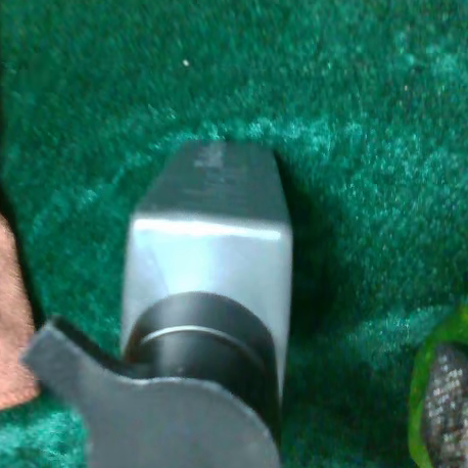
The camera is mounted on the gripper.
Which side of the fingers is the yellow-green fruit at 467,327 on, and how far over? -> Right 8.9 centimetres
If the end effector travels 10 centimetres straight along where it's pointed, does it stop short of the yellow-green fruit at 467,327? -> No
